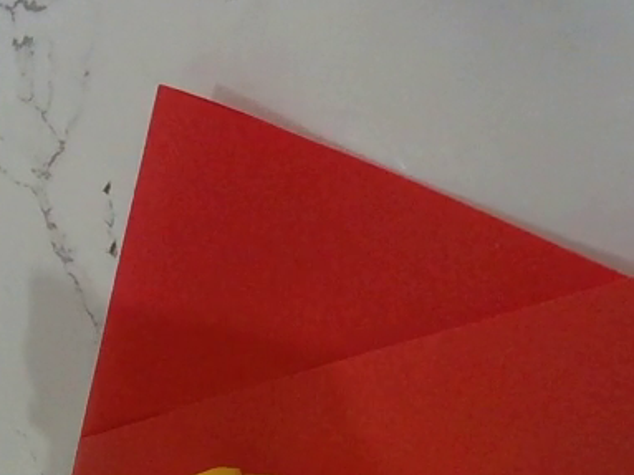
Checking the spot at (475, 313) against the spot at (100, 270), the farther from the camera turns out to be the spot at (100, 270).
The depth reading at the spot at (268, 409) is 8.6 cm.
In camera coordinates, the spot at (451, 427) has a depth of 7.3 cm.
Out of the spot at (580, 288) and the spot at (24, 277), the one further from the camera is the spot at (24, 277).
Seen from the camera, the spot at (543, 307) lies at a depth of 6.8 cm.
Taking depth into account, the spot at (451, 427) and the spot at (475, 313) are 1.3 cm apart.
